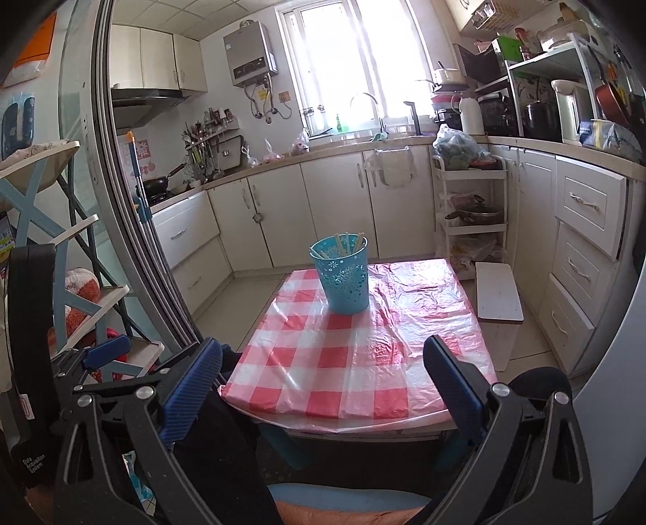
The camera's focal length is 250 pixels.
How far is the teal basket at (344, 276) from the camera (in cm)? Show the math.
Actual size ≈ 10.7 cm
Edge pixels: (319, 275), (367, 273)
Size in the image = √((367 - 319)² + (275 - 273)²) = 48 px
Depth = focal length × actual size / size in the image = 250 × 10.7 / 48 = 55.7 cm
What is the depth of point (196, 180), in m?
1.91
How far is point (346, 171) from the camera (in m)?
1.34
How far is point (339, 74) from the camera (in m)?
1.50
